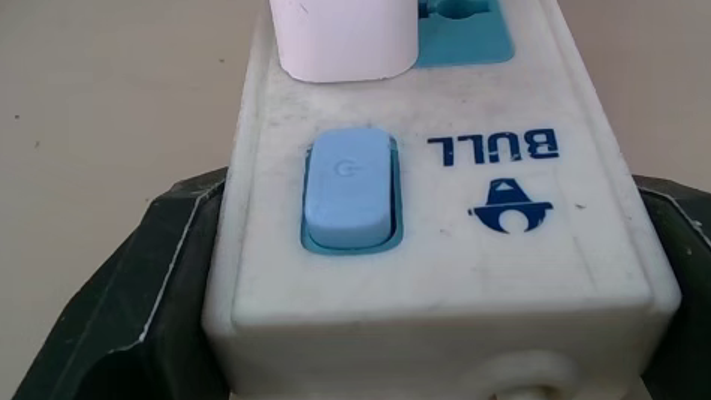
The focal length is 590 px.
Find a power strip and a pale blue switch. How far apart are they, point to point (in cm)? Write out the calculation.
Power strip: pixel (524, 274), depth ≈ 6.9 cm
Pale blue switch: pixel (348, 197), depth ≈ 7.5 cm
Offset across the image ≈ 2.3 cm
Depth offset = 7.5 - 6.9 = 0.6 cm
Straight-line distance = sqrt(offset across the image^2 + depth offset^2) = sqrt(2.3^2 + 0.6^2) = 2.4 cm
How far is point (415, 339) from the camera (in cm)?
6.9
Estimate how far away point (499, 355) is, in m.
0.071
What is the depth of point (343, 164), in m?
0.078
